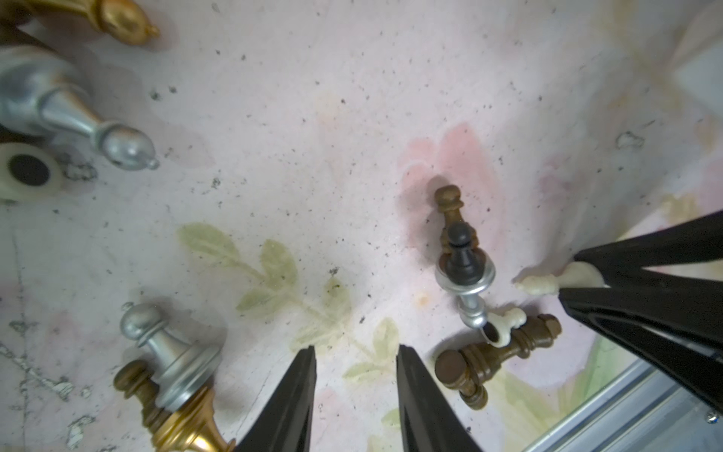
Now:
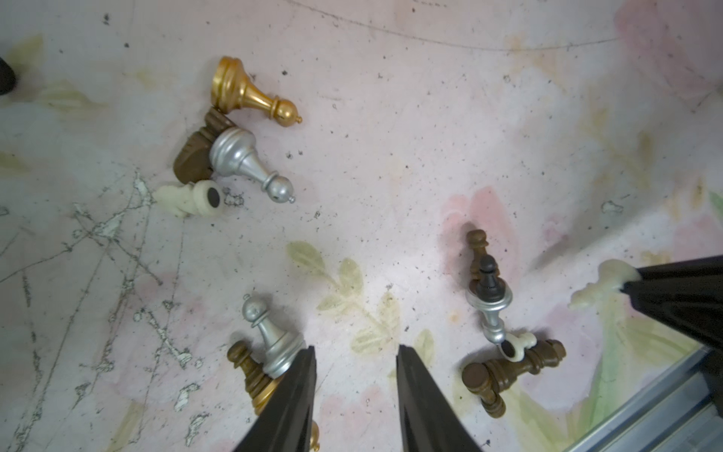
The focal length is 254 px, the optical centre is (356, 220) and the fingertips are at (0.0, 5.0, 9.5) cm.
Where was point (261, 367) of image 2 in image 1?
[155, 397]
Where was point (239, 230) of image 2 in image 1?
[101, 215]
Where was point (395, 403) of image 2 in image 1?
[356, 404]
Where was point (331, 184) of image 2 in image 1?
[231, 136]
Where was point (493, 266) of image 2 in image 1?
[468, 237]
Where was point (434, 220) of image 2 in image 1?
[389, 176]
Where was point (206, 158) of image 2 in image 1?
out of view
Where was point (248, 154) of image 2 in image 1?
[53, 91]
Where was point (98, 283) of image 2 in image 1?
out of view
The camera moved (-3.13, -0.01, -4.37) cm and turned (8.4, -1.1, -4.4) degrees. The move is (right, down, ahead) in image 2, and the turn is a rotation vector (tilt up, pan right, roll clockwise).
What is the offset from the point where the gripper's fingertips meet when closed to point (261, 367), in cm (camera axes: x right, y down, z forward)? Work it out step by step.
In image 1: (155, 397)
Lens distortion: small
With the camera's turn undone = (155, 397) rotated by (-8.4, 1.1, 4.4) degrees = (124, 437)
Disparity in x = 124 - 261 = -137 px
Pixels from centre = 124 - 356 = -232 px
Depth = (focal length · move right - pixels from centre · move ahead) / disparity = (254 · (-3.13) - (-232) · (-4.37)) / (-137) = (-795.02 - 1013.84) / (-137) = -1808.86 / (-137) = 13.2 cm
Right of the camera ≈ -4.9 cm
Down from the camera ≈ 7.2 cm
From the fingertips = (right, down, depth) - fingertips = (-4.9, 7.2, 13.2) - (0.0, 5.0, 9.5) = (-4.9, 2.2, 3.7) cm
Between the fingers? no
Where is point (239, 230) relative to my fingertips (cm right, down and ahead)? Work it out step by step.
In image 1: (101, 215)
Lens distortion: small
With the camera's turn undone = (101, 215) rotated by (-8.4, 1.1, 4.4) degrees = (110, 233)
Disparity in x = 110 - 239 = -129 px
Pixels from centre = 110 - 356 = -246 px
Depth = (focal length · move right - pixels from centre · move ahead) / disparity = (254 · (-3.13) - (-246) · (-4.37)) / (-129) = (-795.02 - 1075.02) / (-129) = -1870.04 / (-129) = 14.5 cm
Right of the camera = (x - centre x) · depth / focal length = (239 - 356) · 14.5 / 254 = -6.7 cm
Down from the camera = (y - centre y) · depth / focal length = (230 - 220) · 14.5 / 254 = 0.6 cm
From the fingertips = (right, down, depth) - fingertips = (-6.7, 0.6, 14.5) - (0.0, 5.0, 9.5) = (-6.7, -4.4, 5.0) cm
Between the fingers? no
